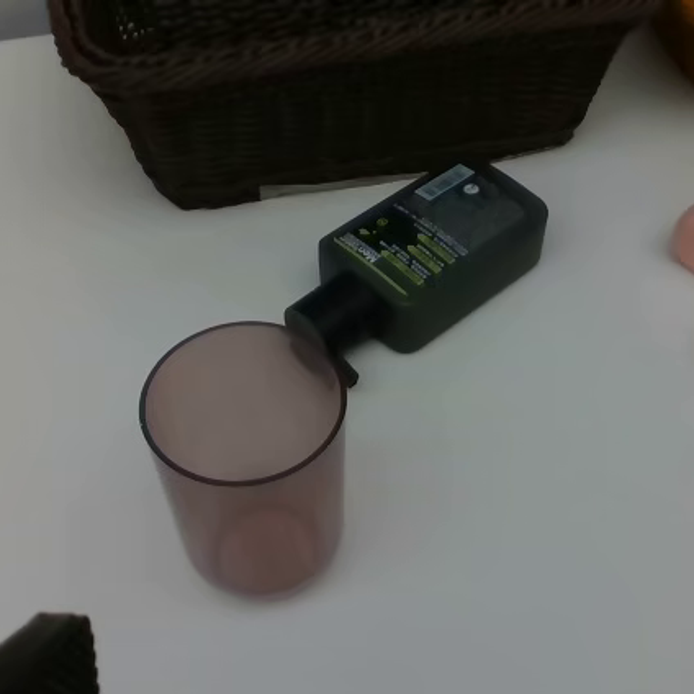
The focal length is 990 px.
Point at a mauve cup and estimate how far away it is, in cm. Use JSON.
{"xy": [244, 401], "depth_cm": 37.5}
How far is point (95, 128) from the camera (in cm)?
57.5
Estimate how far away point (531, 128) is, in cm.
54.3
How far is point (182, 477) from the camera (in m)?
0.316
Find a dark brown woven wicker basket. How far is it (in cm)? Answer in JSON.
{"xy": [238, 97], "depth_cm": 46.7}
